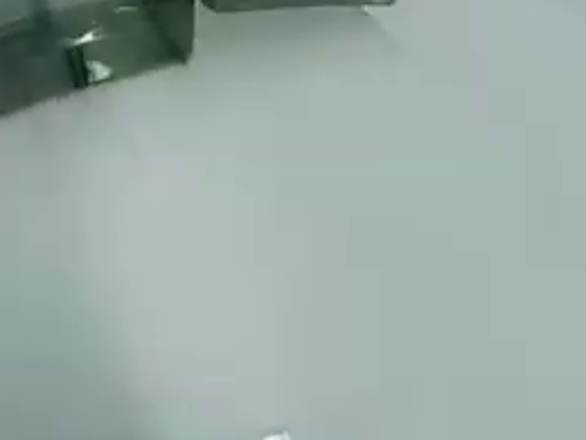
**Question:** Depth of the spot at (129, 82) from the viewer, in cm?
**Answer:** 20.7 cm.

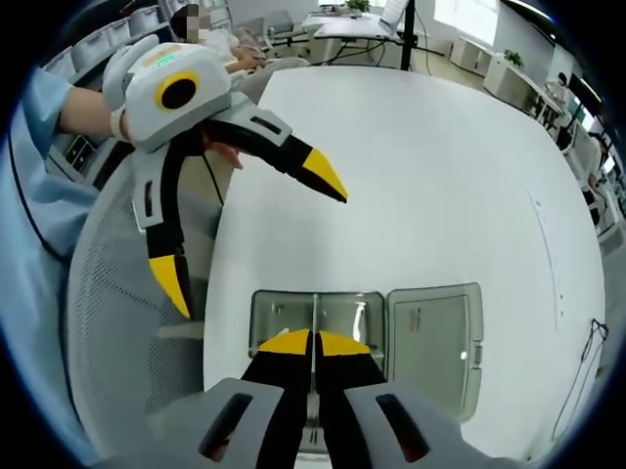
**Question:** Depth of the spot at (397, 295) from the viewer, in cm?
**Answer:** 17.1 cm.

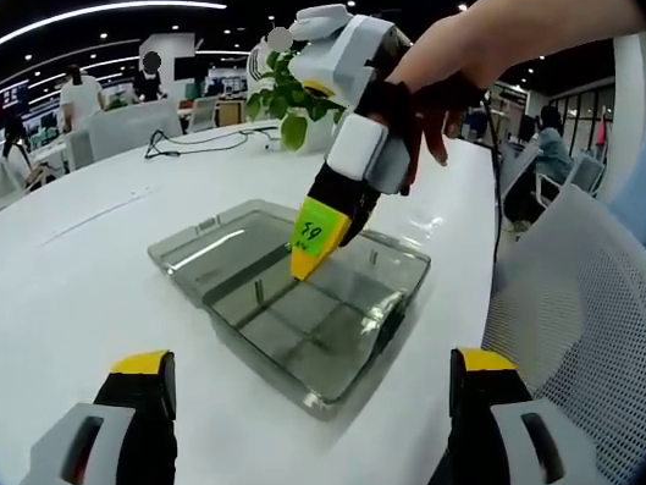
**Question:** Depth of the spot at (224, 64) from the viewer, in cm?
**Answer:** 409.4 cm.

